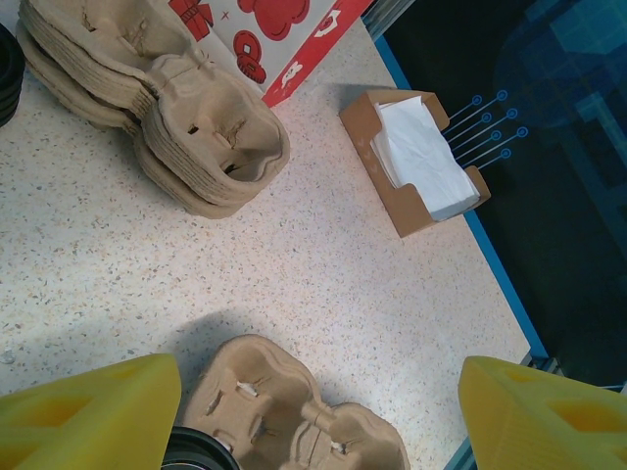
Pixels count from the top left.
**How far does the camera sit from point [238, 163]? Tell me briefly.**
I'd say 347 millimeters.

**please estimate depth for point [353, 136]
Tell me briefly.**
It's 552 millimeters away.

**Compute the depth of point [382, 224] in camera coordinates. Tell me briefly.**
527 millimeters, roughly.

**Give the depth of point [84, 429] relative to the camera. Tell me briefly.**
59 millimeters.

**Could you estimate how far point [27, 388] is from the camera? Tell me briefly.**
About 241 millimeters from the camera.

